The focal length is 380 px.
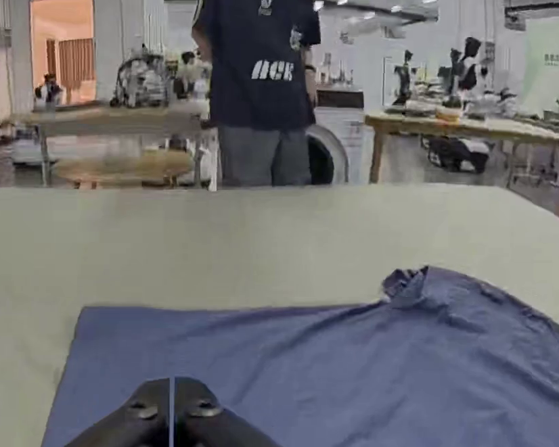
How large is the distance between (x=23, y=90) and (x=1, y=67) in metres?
0.570

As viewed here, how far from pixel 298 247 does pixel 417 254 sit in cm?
23.6

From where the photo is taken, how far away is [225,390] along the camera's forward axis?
1.233 feet

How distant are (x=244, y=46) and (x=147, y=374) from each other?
1.151m

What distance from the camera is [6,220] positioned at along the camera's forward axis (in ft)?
2.187

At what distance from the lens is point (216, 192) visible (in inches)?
38.59

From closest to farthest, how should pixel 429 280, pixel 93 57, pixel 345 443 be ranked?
pixel 345 443 → pixel 429 280 → pixel 93 57

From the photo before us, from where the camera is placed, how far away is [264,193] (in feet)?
3.324

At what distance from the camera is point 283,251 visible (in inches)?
27.65

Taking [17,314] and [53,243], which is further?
[53,243]

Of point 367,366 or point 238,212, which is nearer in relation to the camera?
point 367,366

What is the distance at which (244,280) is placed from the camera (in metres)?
0.591

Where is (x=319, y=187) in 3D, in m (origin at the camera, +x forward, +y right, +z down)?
(1.105, 0.115, -0.100)

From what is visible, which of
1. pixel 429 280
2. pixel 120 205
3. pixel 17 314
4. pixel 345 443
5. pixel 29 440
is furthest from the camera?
pixel 120 205

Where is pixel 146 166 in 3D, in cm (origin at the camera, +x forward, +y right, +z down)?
(175.0, -62.8, -27.5)

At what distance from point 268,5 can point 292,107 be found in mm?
374

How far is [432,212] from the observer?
0.980 m

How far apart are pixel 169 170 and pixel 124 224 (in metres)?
1.039

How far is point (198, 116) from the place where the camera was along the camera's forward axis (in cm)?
149.0

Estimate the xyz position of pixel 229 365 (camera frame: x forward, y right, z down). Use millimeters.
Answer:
(414, -50, 159)

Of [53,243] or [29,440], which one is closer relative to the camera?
[29,440]

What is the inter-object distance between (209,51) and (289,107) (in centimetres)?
35.4

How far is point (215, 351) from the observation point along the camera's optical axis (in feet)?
1.414
